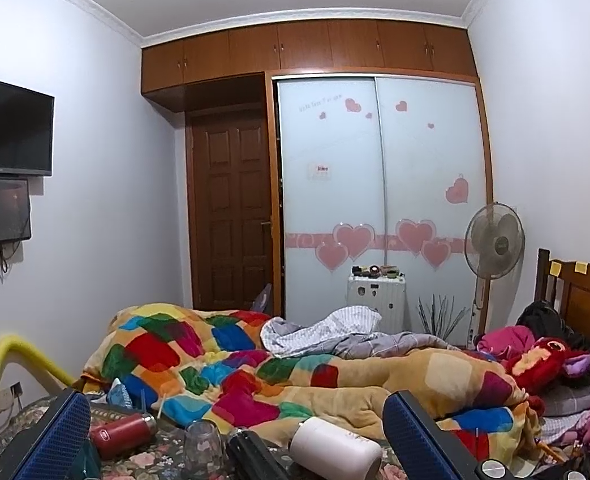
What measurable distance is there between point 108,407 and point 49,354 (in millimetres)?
995

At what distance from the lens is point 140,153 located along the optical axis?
246.5 centimetres

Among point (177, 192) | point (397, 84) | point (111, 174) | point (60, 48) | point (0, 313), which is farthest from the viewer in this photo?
point (177, 192)

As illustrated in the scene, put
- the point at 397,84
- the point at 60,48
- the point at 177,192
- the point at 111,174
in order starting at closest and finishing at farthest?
1. the point at 60,48
2. the point at 111,174
3. the point at 397,84
4. the point at 177,192

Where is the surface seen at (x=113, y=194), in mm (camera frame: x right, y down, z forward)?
(-1187, -341, 2111)

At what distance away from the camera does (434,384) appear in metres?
0.762

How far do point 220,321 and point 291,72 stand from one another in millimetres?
1832

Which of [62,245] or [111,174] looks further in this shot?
[111,174]

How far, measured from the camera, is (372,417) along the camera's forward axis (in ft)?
2.450

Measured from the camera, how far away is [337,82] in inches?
91.05

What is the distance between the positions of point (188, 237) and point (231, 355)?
2181 mm

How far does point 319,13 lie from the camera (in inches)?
87.32

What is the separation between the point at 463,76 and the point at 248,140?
1.897 metres

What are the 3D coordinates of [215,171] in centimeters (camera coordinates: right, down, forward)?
(-69.2, -63.1, 306.6)

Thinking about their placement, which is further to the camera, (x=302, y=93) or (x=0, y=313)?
(x=302, y=93)

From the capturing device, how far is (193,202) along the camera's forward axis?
10.193 ft

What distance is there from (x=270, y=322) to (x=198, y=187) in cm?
207.7

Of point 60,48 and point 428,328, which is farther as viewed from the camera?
point 428,328

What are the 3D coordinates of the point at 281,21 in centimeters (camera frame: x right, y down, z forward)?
(-1.8, -165.0, 226.2)

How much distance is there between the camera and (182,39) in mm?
2385

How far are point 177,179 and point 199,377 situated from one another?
2.480 m

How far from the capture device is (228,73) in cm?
236.5

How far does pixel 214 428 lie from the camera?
0.479 meters
